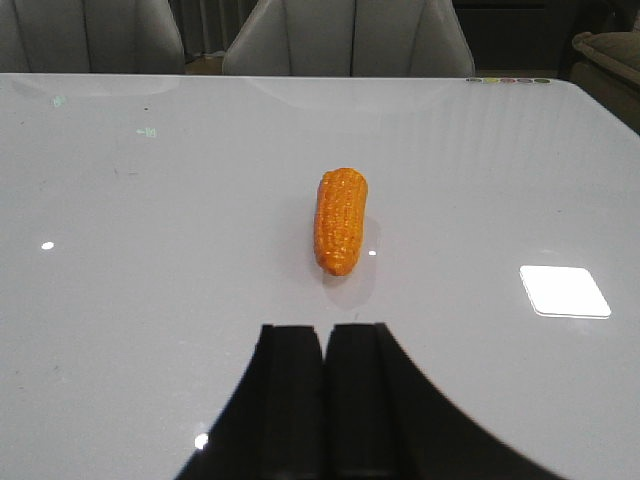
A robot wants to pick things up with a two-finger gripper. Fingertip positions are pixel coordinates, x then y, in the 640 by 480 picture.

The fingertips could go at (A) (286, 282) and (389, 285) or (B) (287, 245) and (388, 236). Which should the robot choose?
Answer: B

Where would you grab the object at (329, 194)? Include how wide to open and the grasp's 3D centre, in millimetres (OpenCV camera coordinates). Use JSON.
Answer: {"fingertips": [[302, 231], [374, 234]], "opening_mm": 63, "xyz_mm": [19, 4, 426]}

